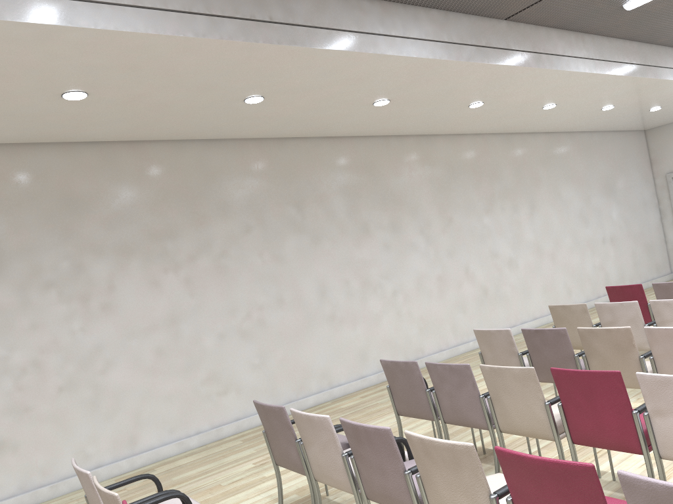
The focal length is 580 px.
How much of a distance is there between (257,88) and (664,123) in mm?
11087

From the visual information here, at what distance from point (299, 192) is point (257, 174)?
0.64 metres

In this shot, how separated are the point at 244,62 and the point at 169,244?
8.79 feet

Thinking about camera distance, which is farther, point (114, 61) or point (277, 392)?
point (277, 392)

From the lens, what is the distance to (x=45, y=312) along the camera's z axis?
5.83 metres

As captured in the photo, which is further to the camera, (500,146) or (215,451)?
(500,146)

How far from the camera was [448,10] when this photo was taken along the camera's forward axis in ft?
18.7

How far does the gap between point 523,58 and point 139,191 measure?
448cm

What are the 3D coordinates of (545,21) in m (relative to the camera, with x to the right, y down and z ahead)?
(2.32, -2.58, 6.49)

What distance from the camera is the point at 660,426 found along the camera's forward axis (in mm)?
3168

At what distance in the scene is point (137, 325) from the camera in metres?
6.34

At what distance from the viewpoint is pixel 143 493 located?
209 inches

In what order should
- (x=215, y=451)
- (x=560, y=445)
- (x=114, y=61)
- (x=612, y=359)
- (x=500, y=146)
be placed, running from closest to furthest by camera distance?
(x=560, y=445), (x=114, y=61), (x=612, y=359), (x=215, y=451), (x=500, y=146)

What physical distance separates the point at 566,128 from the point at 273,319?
7265 millimetres

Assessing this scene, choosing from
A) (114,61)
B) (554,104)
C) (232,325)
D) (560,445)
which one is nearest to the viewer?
(560,445)

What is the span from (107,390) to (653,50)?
27.4 ft

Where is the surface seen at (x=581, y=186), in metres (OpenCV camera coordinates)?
(4.93, -1.34, 11.73)

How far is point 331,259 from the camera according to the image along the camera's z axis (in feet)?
26.1

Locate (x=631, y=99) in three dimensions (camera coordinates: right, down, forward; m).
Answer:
(4.73, -2.46, 9.36)

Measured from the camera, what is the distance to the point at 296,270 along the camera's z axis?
760 cm

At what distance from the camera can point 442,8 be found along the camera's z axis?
221 inches

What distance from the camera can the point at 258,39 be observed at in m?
4.40

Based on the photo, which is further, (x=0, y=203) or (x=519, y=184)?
(x=519, y=184)
